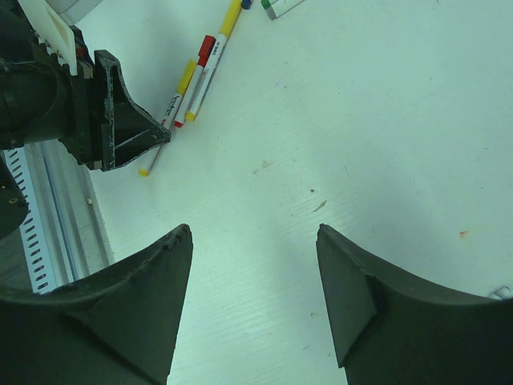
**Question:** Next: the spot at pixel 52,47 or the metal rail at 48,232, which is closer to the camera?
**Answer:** The spot at pixel 52,47

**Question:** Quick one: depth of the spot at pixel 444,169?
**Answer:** 26.4cm

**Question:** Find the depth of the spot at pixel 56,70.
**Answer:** 22.6cm

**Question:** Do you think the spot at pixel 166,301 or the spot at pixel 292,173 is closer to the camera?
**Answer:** The spot at pixel 166,301

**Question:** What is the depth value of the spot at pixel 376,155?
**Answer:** 28.2cm

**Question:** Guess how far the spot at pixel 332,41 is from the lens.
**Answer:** 30.9cm

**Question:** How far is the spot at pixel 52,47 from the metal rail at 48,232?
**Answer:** 25.1cm

